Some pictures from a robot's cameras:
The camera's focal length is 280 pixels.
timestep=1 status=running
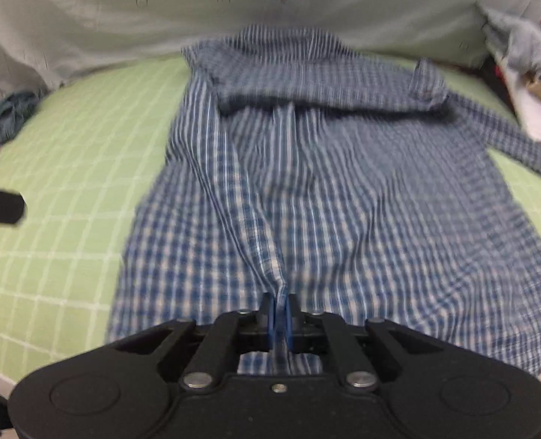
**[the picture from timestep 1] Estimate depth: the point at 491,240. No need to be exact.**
Roughly 0.21 m.

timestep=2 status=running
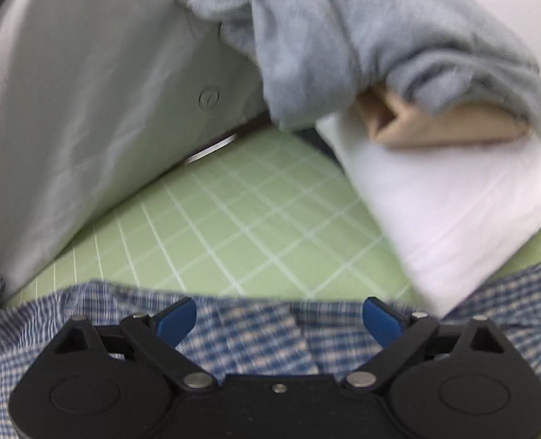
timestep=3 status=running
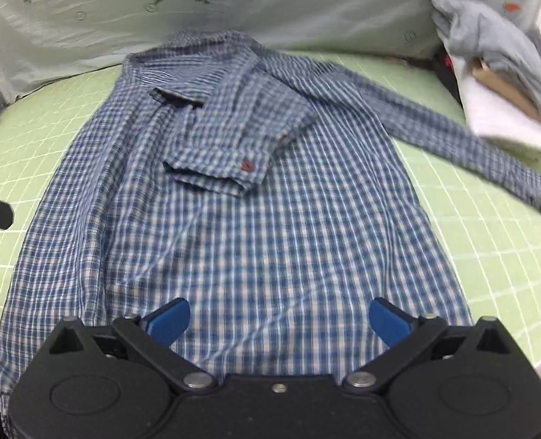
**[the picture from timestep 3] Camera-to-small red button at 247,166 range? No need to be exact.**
Roughly 0.26 m.

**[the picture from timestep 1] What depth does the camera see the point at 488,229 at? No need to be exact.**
Roughly 0.21 m.

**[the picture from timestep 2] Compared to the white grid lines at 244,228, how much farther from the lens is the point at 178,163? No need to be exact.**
Roughly 0.10 m.

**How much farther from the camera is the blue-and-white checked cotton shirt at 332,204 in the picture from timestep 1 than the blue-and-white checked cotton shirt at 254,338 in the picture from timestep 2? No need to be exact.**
0.07 m.

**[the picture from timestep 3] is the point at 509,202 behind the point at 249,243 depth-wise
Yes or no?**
Yes.

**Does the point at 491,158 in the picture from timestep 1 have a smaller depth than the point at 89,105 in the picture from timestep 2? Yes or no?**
No.

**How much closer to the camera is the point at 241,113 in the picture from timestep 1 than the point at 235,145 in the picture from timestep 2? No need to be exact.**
0.07 m.

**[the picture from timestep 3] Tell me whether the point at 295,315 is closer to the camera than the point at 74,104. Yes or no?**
Yes.

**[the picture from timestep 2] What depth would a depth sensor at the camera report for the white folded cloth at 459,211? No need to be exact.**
Roughly 0.14 m.

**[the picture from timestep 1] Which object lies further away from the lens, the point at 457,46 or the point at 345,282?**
The point at 457,46.

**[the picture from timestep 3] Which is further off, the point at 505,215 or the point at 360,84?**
The point at 360,84.

